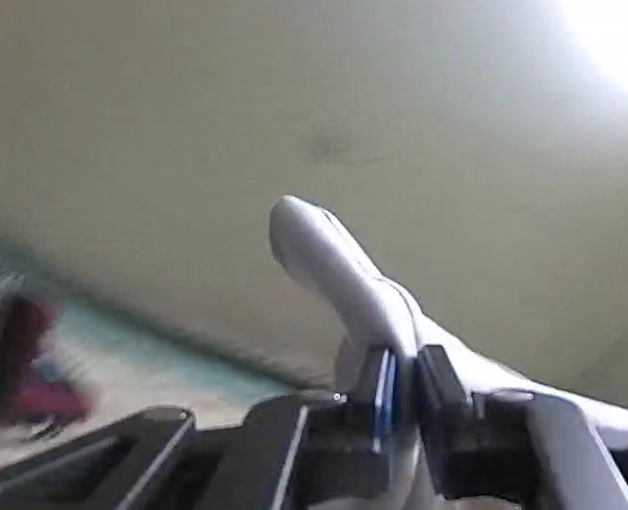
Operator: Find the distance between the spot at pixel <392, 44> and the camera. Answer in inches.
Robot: 23.8 inches
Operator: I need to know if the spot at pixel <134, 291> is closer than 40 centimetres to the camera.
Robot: no
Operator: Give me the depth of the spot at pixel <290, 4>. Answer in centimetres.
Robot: 57.4 centimetres
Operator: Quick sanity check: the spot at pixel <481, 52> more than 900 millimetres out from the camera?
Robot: no
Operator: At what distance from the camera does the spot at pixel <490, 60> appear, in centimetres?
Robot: 63.1 centimetres
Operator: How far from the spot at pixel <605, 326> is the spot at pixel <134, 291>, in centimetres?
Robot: 52.0 centimetres
